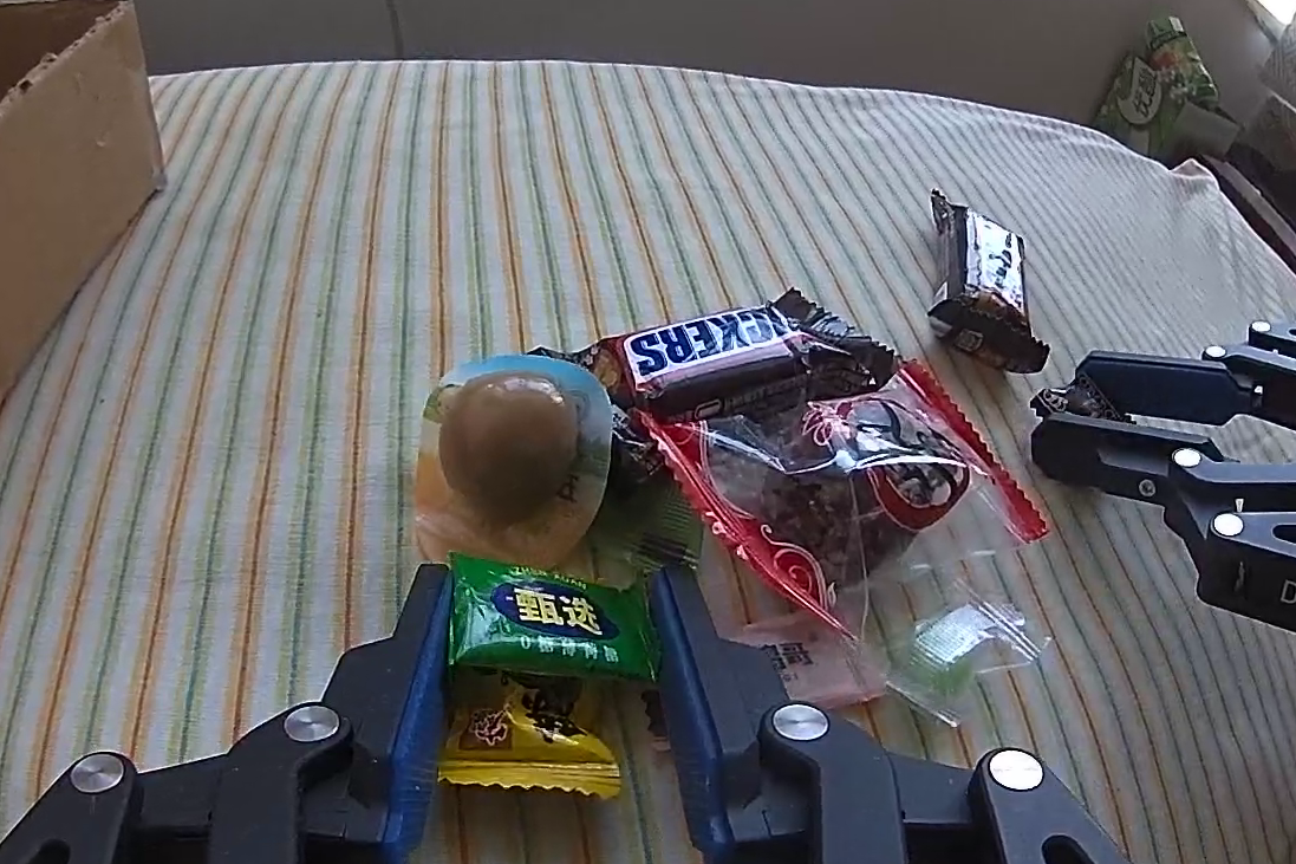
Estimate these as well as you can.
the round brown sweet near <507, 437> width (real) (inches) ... 1.0
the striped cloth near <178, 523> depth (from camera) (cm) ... 13.0
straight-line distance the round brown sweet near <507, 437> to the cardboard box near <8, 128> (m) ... 0.128
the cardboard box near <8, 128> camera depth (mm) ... 116
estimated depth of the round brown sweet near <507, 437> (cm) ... 12.9
